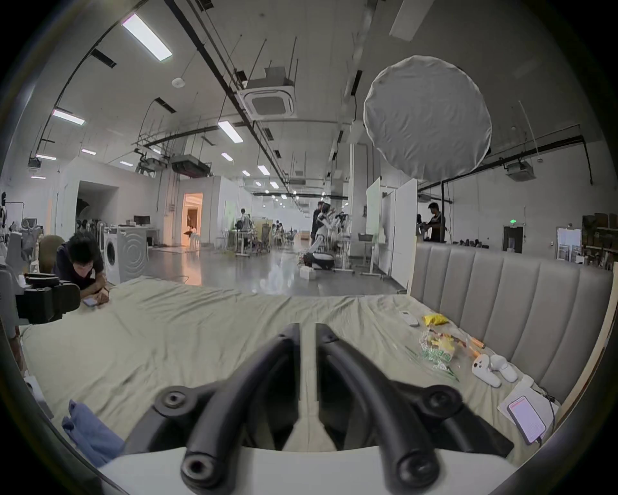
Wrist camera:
Quick check: how far is the spot at (392, 160) from the spot at (272, 182)? (in feet) Reply in plain English.
roughly 24.0 feet

Check: the spot at (341, 273) nearer than 8 feet to camera? (Y/N)
N

For the spot at (312, 130) and the spot at (392, 160), how much farther from the camera is the first? (in feet) Reply in plain English.
About 16.3 feet.

need distance the spot at (331, 157) to the spot at (312, 130)
(in feet) Reply in plain English.
Looks like 4.6 feet.

Report the point-to-point distance between the spot at (341, 273) and the spot at (191, 354). (in feet) Reply in plain English.
Close to 12.0 feet.

Camera-wise, the spot at (272, 182) or the spot at (191, 354), which is closer? Reply in plain English.
It looks like the spot at (191, 354) is nearer.

